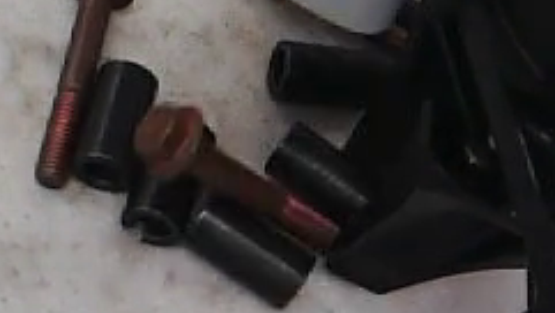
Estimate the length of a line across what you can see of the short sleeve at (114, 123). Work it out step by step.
Real span ~ 3.7 cm
Edge pixels: (97, 186), (132, 62)
Apparent span = sqrt((132 - 97)**2 + (186 - 62)**2) = 129 px
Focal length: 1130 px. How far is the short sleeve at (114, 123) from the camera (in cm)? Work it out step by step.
Depth = focal length * real span / apparent span = 1130 * 3.7 / 129 = 32.4 cm
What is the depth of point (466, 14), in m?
0.26
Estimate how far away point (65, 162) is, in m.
0.31
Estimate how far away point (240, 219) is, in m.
0.31
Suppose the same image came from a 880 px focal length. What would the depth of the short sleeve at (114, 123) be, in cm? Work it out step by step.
Depth = focal length * real span / apparent span = 880 * 3.7 / 129 = 25.2 cm
